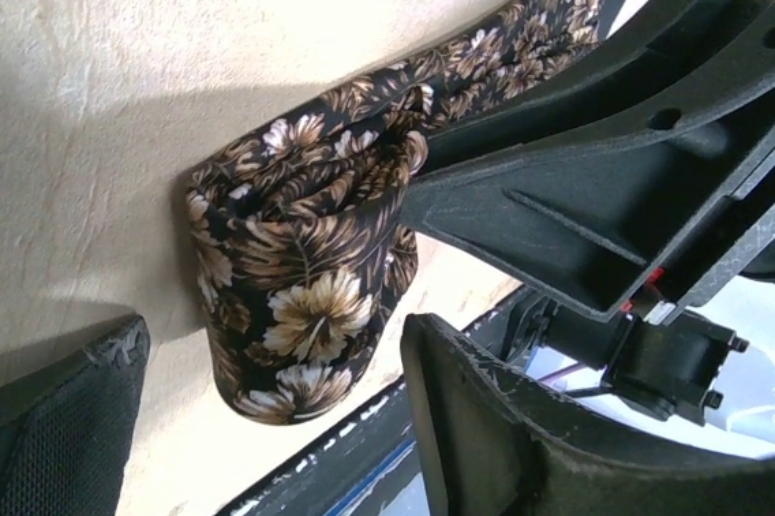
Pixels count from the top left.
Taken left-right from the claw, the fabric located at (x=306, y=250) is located 0.5 centimeters to the right.
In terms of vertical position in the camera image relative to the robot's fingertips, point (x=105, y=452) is further down.
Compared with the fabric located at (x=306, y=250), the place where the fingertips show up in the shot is lower.
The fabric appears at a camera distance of 12.3 centimeters.
